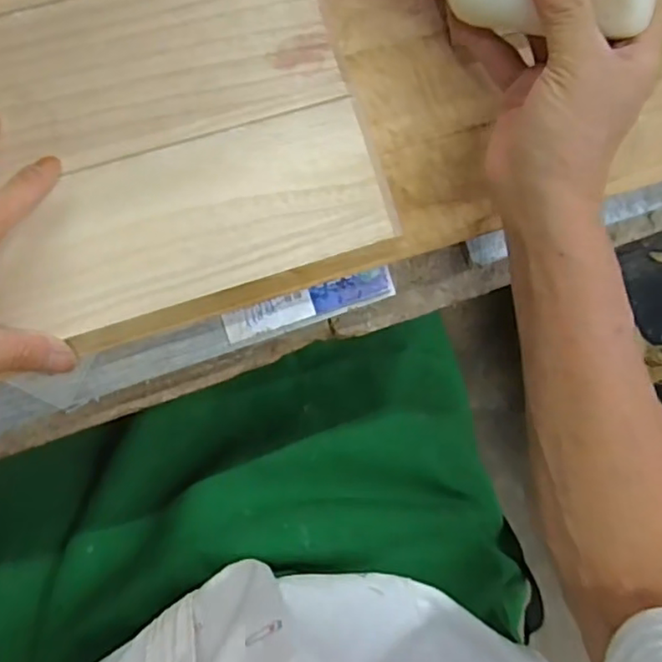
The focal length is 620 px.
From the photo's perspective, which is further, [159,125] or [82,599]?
[82,599]

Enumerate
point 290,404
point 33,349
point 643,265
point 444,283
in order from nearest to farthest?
point 33,349, point 444,283, point 290,404, point 643,265

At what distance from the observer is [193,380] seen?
36.1cm

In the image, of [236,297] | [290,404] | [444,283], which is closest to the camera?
[236,297]

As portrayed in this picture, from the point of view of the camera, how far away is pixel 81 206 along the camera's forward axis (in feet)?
1.064

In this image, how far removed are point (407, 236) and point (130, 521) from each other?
260mm

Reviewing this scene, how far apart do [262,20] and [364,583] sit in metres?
0.319

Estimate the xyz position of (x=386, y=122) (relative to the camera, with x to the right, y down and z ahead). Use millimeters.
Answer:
(33, -124, 357)

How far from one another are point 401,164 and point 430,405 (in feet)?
0.605

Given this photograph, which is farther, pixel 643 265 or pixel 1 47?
pixel 643 265

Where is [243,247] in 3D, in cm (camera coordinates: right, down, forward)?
(-4.9, -4.6, 33.6)

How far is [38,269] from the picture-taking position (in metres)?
0.319

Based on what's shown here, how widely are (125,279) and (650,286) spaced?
1.054 m

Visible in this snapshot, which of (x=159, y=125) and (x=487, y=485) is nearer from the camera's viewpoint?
(x=159, y=125)

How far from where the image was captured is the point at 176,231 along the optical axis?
1.087ft

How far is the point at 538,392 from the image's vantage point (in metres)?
0.327

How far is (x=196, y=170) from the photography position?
33.3 cm

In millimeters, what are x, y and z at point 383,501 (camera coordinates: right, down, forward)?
(33, 110, 418)

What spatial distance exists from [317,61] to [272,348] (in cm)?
16.9

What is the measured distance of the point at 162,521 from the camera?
1.351 ft

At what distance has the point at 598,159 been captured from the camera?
0.932 ft

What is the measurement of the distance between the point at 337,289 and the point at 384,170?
0.248ft

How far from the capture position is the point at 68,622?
1.269ft
